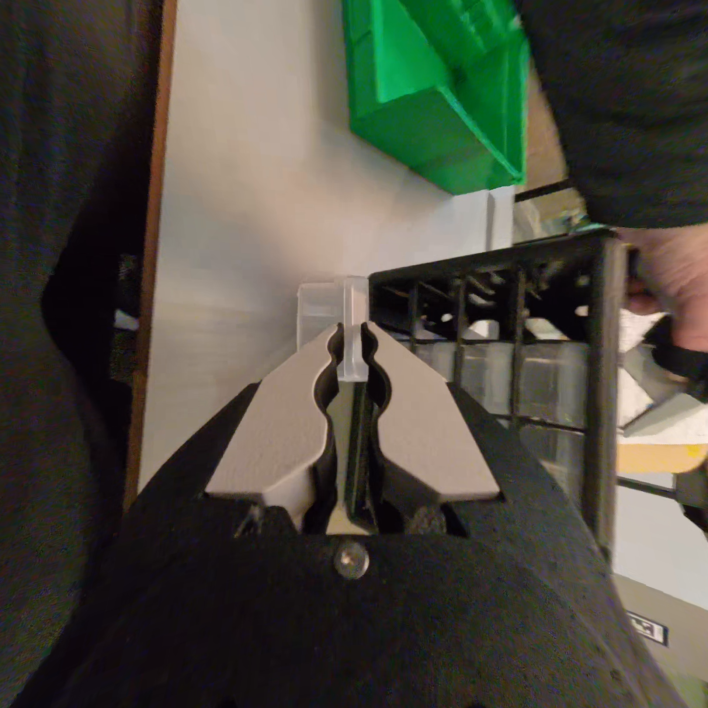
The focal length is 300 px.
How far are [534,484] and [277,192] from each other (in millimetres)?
265

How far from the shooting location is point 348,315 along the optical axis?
0.483 ft

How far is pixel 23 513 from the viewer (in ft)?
0.491

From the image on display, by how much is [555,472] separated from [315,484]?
20.2 cm

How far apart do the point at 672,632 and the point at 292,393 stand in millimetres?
5584

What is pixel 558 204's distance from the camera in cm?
360.3

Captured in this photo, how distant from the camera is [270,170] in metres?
0.241

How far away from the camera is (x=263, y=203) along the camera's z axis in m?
0.237

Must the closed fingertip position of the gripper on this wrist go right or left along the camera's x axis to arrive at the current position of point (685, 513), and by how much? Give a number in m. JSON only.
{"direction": "right", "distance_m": 1.521}

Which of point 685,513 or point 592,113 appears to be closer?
point 592,113

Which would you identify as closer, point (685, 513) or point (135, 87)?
point (135, 87)

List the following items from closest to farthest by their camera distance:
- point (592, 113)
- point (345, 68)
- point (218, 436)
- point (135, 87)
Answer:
point (218, 436) < point (592, 113) < point (135, 87) < point (345, 68)

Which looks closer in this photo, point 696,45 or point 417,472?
point 417,472

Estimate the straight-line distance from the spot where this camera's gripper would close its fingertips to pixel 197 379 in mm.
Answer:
124

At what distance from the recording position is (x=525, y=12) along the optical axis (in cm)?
12.6

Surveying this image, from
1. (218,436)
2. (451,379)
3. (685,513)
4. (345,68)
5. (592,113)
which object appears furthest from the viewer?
(685,513)

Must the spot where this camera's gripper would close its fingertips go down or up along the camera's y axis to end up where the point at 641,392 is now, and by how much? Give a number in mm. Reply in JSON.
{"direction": "down", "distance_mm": 50}

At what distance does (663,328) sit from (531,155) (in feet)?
11.535

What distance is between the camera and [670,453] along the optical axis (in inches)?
17.58

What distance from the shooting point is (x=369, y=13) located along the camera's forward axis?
256 mm

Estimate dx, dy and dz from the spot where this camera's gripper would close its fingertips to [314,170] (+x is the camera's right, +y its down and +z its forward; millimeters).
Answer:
(-37, -155, 122)

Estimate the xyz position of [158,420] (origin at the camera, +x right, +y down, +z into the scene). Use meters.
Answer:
(-0.123, 0.042, 0.187)

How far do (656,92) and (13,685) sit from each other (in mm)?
449

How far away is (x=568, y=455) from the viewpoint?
0.645ft

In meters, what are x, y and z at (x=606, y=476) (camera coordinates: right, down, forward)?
(0.154, 0.075, 0.180)

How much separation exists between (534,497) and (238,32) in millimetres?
332

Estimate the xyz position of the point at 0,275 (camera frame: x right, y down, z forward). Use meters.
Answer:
(-0.165, -0.037, 0.139)
